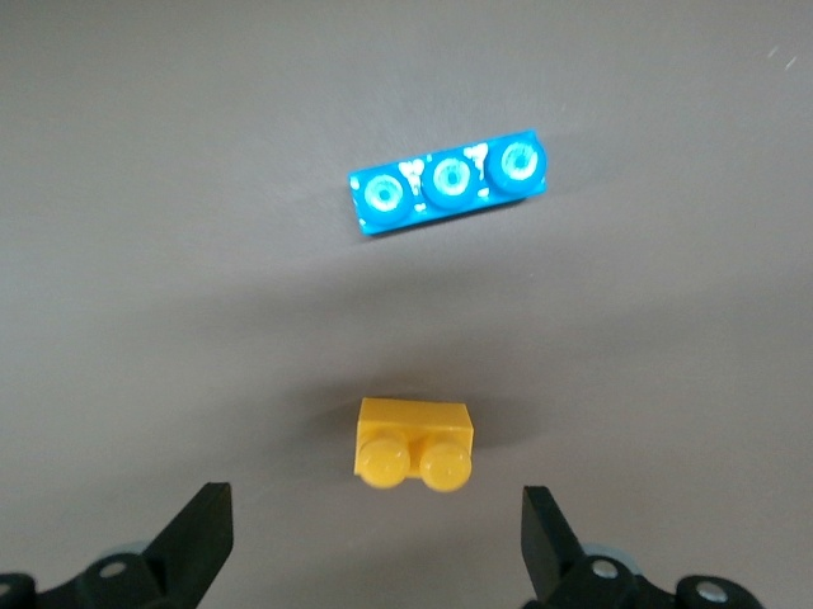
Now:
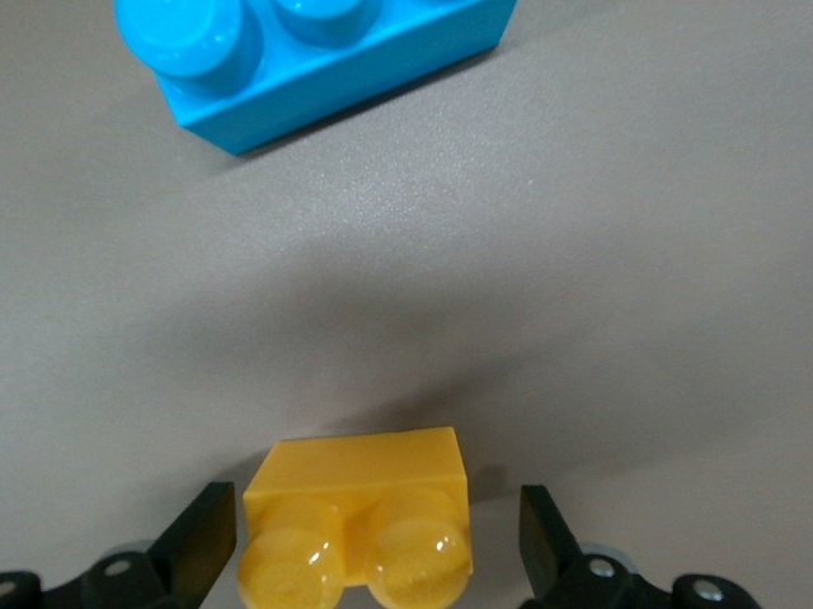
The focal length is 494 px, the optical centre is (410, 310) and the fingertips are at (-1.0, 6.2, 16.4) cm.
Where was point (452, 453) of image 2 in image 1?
[465, 416]
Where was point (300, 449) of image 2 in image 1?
[379, 402]
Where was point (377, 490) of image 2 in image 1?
[427, 429]
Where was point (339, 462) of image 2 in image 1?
[404, 412]
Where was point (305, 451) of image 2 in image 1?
[383, 403]
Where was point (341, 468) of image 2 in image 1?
[406, 415]
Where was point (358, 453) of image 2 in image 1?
[415, 409]
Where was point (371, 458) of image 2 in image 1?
[421, 413]
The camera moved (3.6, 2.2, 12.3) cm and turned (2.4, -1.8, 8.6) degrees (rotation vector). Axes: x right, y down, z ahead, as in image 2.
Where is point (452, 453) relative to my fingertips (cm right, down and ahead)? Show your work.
In image 1: (465, 416)
Lens distortion: small
With the camera's turn undone = (465, 416) rotated by (-2.4, 1.8, -8.6) degrees = (498, 428)
Shift in x = 498 − 452 = 46 px
Pixels from centre = 498 − 410 = 88 px
Depth = (focal length × move right − pixels from centre × move ahead) / shift = (494 × 3.6 − 88 × 12.3) / 46 = (1778.4 − 1082.4) / 46 = 696 / 46 = 15.1 cm
Right of the camera = (x − centre x) × depth / focal length = (452 − 410) × 15.1 / 494 = 1.3 cm
Down from the camera = (y − centre y) × depth / focal length = (453 − 310) × 15.1 / 494 = 4.4 cm
From the fingertips = (right, down, depth) − fingertips = (1.3, 4.4, 15.1) − (-1.0, 6.2, 16.4) = (2.3, -1.8, -1.3) cm
Between the fingers? no
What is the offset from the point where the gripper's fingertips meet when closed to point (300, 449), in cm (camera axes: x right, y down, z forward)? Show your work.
In image 1: (379, 402)
Lens distortion: small
With the camera's turn undone = (379, 402) rotated by (-2.4, 1.8, -8.6) degrees = (410, 426)
Shift in x = 410 − 300 = 110 px
Pixels from centre = 410 − 410 = 0 px
Depth = (focal length × move right − pixels from centre × move ahead) / shift = (494 × 3.6 − 0 × 12.3) / 110 = (1778.4 − 0) / 110 = 1778.4 / 110 = 16.2 cm
Right of the camera = (x − centre x) × depth / focal length = (300 − 410) × 16.2 / 494 = -3.6 cm
Down from the camera = (y − centre y) × depth / focal length = (449 − 310) × 16.2 / 494 = 4.6 cm
From the fingertips = (right, down, depth) − fingertips = (-3.6, 4.6, 16.2) − (-1.0, 6.2, 16.4) = (-2.6, -1.6, -0.2) cm
Between the fingers? maybe
